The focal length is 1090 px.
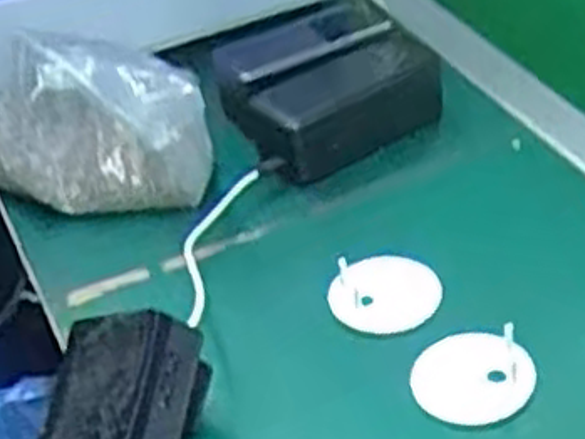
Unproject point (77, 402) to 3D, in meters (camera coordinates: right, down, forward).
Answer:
(-0.103, 0.089, 0.532)

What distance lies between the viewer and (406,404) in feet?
1.81

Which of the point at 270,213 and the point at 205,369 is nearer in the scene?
the point at 205,369

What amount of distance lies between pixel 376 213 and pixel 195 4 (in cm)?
22.2

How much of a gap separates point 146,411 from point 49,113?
255 mm

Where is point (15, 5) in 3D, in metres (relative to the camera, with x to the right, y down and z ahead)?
(-0.185, -0.143, 0.762)

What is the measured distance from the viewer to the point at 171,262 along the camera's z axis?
0.65 meters

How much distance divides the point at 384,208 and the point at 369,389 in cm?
15.5

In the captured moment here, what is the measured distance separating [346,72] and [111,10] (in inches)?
6.66

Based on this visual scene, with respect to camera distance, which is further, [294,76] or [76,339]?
[294,76]

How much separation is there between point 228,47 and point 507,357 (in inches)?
11.77

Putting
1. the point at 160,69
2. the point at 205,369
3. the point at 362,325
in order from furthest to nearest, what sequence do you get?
the point at 160,69 → the point at 362,325 → the point at 205,369

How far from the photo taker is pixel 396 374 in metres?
0.56

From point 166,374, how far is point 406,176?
0.786 feet

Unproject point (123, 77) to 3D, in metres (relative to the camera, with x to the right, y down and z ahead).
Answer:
(-0.100, -0.084, 0.665)

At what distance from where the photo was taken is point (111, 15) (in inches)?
30.17

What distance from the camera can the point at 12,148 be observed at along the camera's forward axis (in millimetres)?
696

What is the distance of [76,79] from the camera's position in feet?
2.17

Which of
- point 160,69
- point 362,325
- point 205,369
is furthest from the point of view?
point 160,69

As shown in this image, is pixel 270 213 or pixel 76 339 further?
pixel 270 213

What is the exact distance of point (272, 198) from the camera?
0.69m

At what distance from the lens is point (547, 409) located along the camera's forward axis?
0.54 m

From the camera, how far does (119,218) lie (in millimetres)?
702
